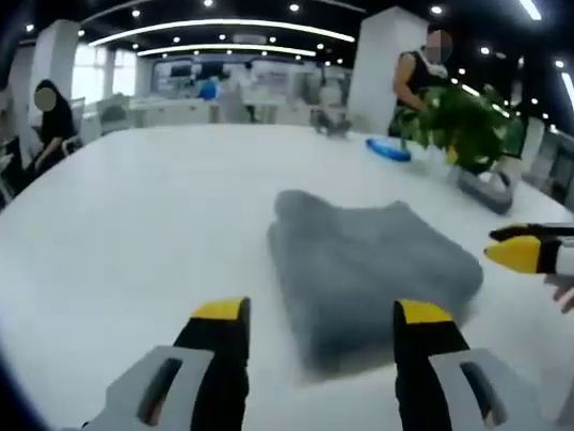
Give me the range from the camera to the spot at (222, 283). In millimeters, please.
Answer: 211
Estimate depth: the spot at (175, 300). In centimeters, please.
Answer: 18.6
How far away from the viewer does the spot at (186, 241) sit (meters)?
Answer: 0.259
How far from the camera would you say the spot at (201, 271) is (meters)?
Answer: 0.222
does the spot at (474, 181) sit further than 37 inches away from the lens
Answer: No
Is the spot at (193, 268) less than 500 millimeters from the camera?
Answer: Yes
